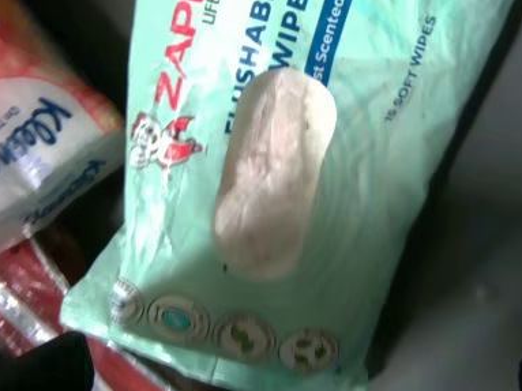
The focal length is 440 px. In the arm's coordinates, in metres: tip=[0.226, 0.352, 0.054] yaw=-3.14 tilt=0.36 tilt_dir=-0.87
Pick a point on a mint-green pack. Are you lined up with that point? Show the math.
Mint-green pack: pixel (382, 22)
Where the gripper would land: (308, 341)
Error right in the image ≈ 0.014 m
Error up in the image ≈ 0.069 m
Image right, in the arm's axes = (cos(yaw), sin(yaw)) = (cos(-3.14), sin(-3.14)) = (-1.000, -0.002)
Image up, in the arm's axes = (-sin(yaw), cos(yaw)) = (0.002, -1.000)
Move = error right · image right + error up · image up = 0.014 · (-1.000, -0.002) + 0.069 · (0.002, -1.000) = (-0.014, -0.069) m
New position = tip + move = (0.226, 0.352) + (-0.014, -0.069) = (0.212, 0.283) m
Length of the move = √((-0.014)² + (-0.069)²) = 0.070 m
Lined up (within 0.02 m)? 0.070 ≥ 0.02, so no
